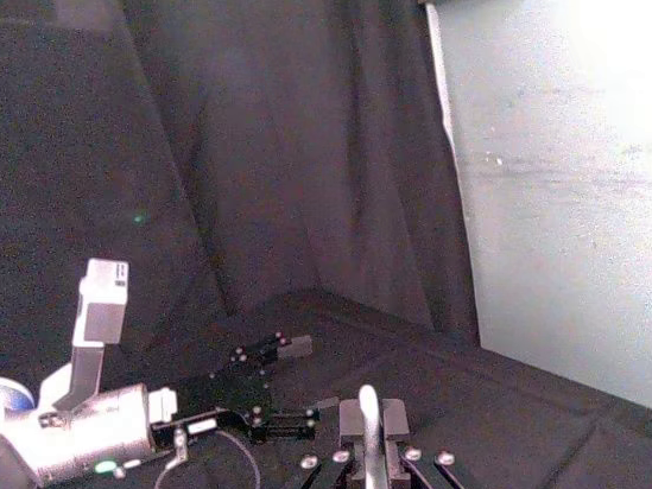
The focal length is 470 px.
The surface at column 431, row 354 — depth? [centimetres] around 61 cm
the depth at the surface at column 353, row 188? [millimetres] around 900 mm
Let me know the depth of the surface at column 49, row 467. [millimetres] around 344 mm
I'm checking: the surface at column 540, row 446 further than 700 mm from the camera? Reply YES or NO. NO
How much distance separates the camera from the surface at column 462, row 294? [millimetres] around 943 mm
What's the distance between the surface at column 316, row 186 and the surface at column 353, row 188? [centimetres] around 7 cm
